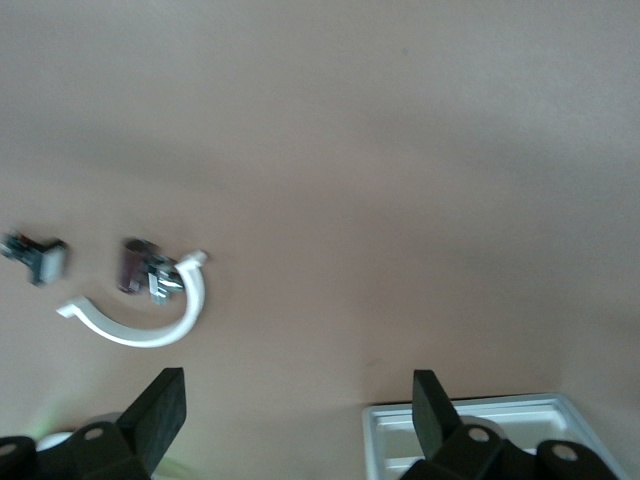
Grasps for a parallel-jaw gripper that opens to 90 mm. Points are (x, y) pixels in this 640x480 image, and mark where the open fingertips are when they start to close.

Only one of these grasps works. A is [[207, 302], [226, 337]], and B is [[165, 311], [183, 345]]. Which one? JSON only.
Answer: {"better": "B", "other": "finger_hits_object"}

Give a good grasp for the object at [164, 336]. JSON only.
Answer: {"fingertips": [[159, 322], [174, 343]]}

